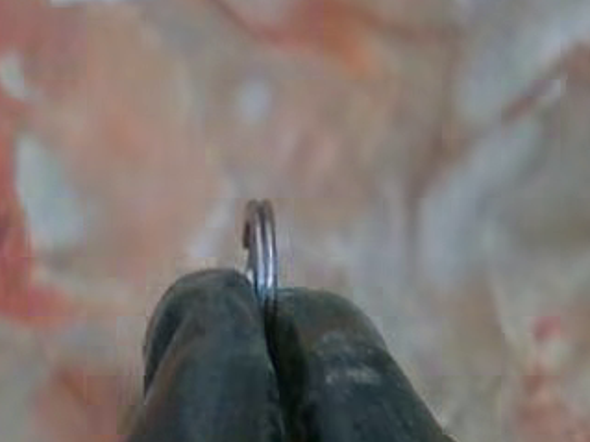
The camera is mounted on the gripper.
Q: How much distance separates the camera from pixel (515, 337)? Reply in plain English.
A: About 32.2 cm.
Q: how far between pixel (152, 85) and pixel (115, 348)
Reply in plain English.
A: Roughly 9.0 cm in a straight line.
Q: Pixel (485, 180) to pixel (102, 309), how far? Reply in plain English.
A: It comes to 14.9 cm.
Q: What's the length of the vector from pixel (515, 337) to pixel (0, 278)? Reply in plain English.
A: 21.0 cm or so.
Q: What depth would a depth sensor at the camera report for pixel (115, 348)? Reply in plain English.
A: Depth: 24.9 cm.
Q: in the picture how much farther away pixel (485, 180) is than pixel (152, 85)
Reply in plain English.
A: by 6.2 cm
